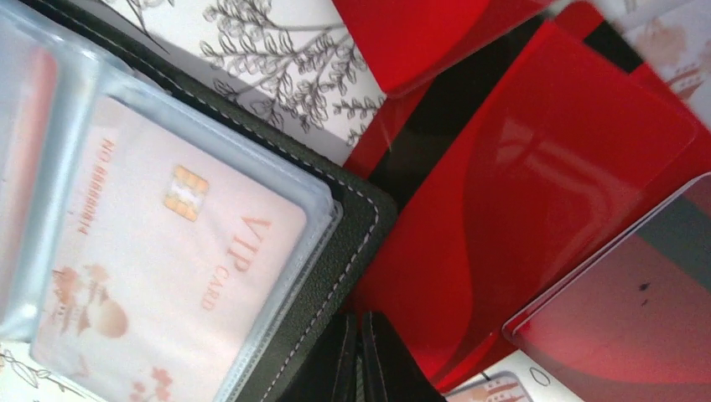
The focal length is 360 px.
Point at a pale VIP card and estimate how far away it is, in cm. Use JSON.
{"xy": [181, 234], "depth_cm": 8.8}
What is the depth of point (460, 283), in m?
0.087
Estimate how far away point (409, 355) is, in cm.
6.8
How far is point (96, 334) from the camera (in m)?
0.102
